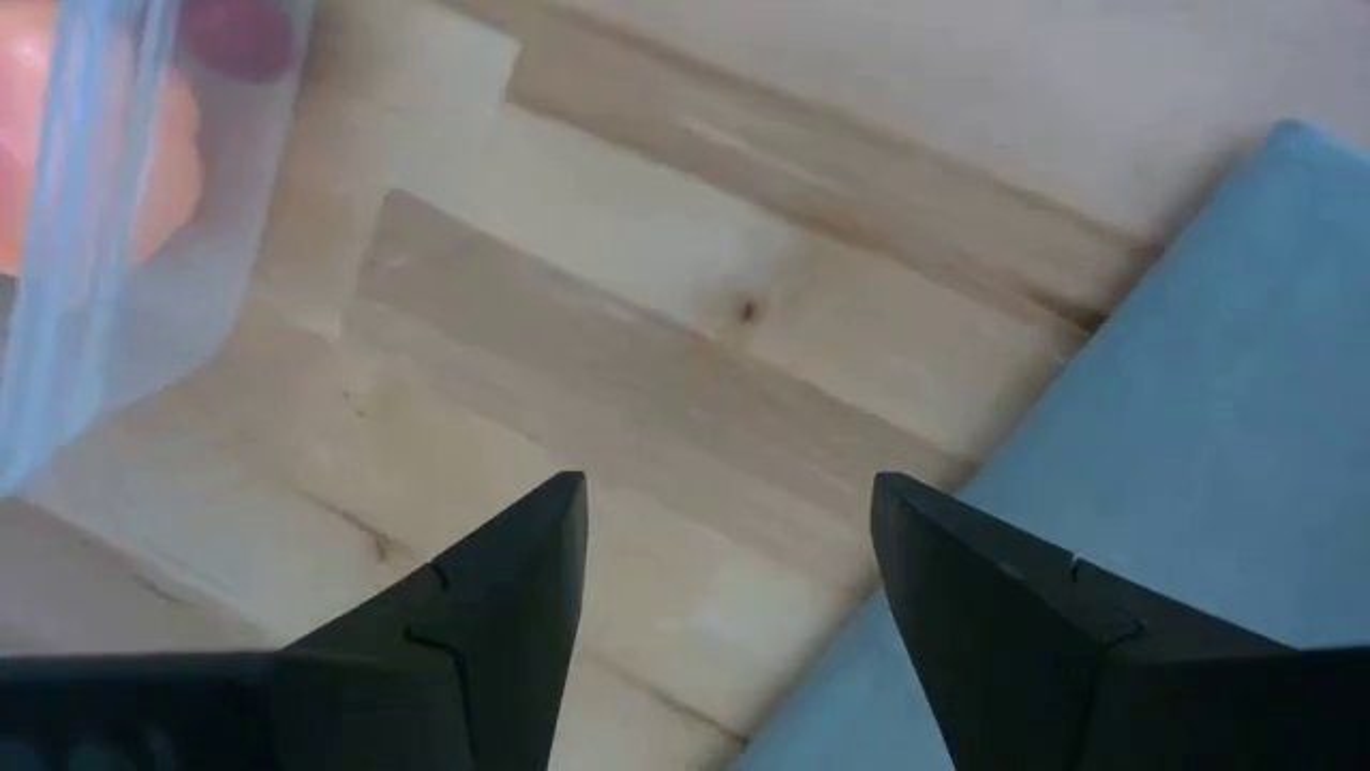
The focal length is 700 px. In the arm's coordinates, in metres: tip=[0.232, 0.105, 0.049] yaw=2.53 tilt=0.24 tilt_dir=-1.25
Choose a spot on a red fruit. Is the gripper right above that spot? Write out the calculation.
Red fruit: pixel (236, 31)
Going straight down, the gripper lands at: (776, 406)
Error right in the picture ≈ -0.128 m
Error up in the picture ≈ 0.087 m
Picture right, in the arm's axes = (cos(yaw), sin(yaw)) = (cos(2.53), sin(2.53)) = (-0.819, 0.574)
Picture up, in the arm's axes = (-sin(yaw), cos(yaw)) = (-0.574, -0.819)
Move = error right * picture right + error up * picture up = -0.128 * (-0.819, 0.574) + 0.087 * (-0.574, -0.819) = (0.055, -0.145) m
New position = tip + move = (0.232, 0.105) + (0.055, -0.145) = (0.287, -0.040) m
Distance to move = sqrt(0.055^2 + (-0.145)^2) = 0.155 m
Lined up (within 0.02 m)? 0.155 >= 0.02, so no
